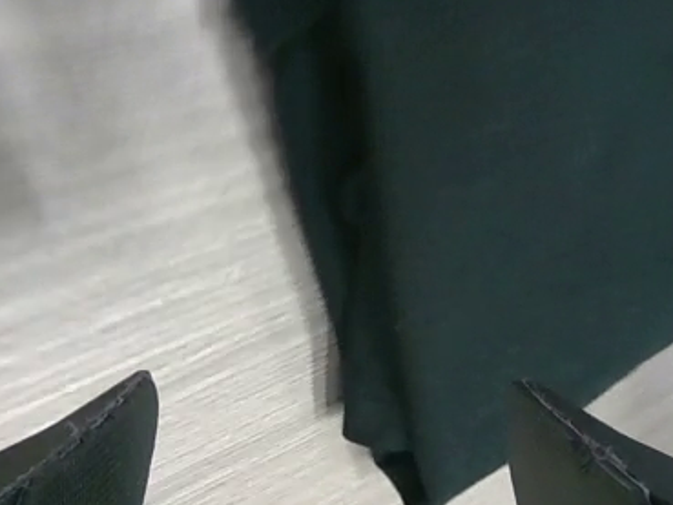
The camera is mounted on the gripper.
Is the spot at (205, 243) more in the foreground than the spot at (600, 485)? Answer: no
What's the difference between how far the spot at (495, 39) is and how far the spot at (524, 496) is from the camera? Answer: 6.6cm more distance.
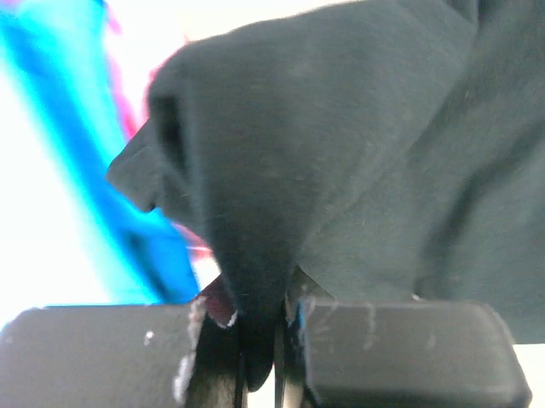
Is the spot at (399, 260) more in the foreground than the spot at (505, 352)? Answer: no
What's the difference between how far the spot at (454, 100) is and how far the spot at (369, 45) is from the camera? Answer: 4.9cm more distance.
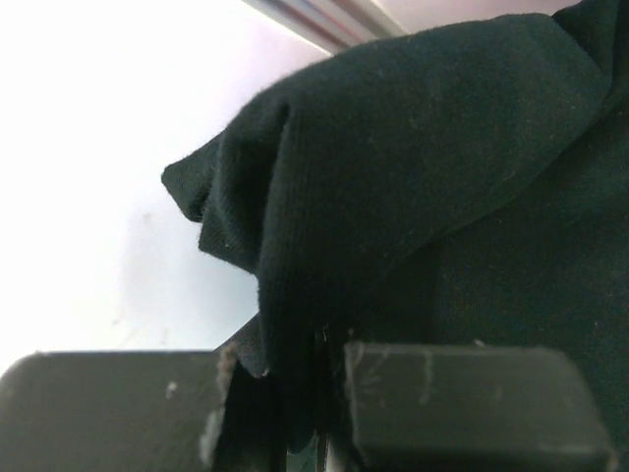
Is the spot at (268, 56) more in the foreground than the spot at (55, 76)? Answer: no
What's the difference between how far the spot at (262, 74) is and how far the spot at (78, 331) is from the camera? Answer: 5.9cm more distance.
